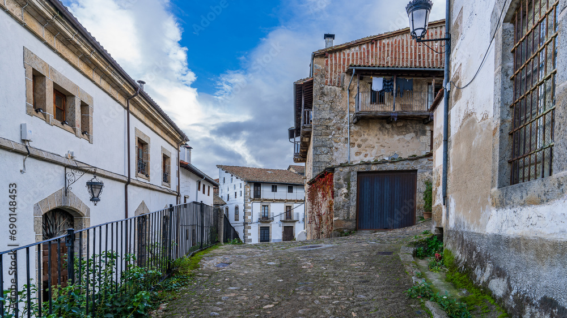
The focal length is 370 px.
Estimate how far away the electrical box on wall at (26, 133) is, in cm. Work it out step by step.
Edge pixels: (26, 123), (26, 141)
Actual size ≈ 28.4 cm
Apparent size = 141 - 123 = 18 px
Distance from the camera = focal length · actual size / apparent size = 370 · 28.4 / 18 = 583.8 cm
